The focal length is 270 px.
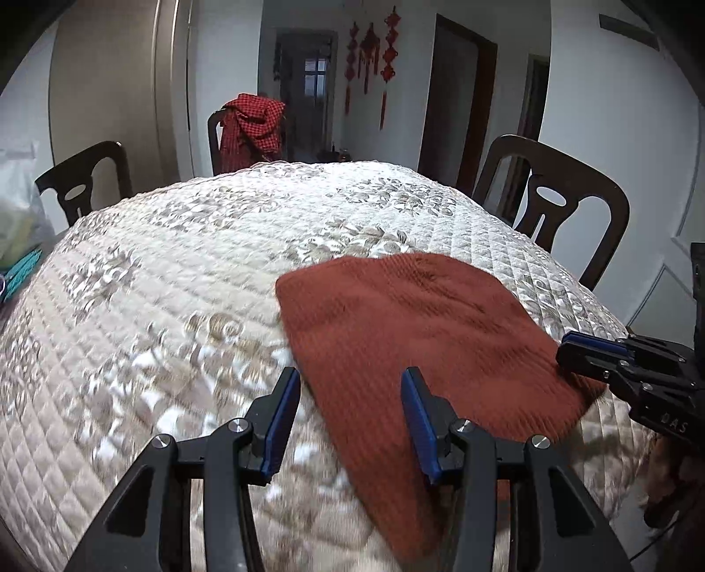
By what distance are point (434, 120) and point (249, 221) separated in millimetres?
2596

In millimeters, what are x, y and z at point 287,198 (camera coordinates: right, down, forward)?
(-100, -170, 413)

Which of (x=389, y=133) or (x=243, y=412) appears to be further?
(x=389, y=133)

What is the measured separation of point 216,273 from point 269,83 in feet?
10.902

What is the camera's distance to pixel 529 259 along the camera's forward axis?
32.9 cm

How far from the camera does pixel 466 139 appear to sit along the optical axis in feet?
8.022

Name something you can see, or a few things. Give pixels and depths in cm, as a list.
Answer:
- red checked cloth (251, 128): 92.5 cm
- quilted floral tablecloth (176, 273): 25.3 cm
- rust-red knitted garment (423, 335): 16.3 cm

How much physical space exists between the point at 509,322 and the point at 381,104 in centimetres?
283.3

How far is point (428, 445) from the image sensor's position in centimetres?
7.6

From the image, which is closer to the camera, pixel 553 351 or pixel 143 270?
pixel 553 351

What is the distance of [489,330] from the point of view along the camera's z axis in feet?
0.545

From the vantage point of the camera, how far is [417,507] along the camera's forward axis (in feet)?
0.303

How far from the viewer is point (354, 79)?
7.805ft

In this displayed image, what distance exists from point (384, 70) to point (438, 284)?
9.303 ft

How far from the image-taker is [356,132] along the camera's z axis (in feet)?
8.996

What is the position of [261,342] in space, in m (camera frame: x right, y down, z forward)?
(-0.066, 0.030, 0.195)

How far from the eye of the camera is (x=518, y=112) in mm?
1787

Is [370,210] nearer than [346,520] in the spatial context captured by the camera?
No
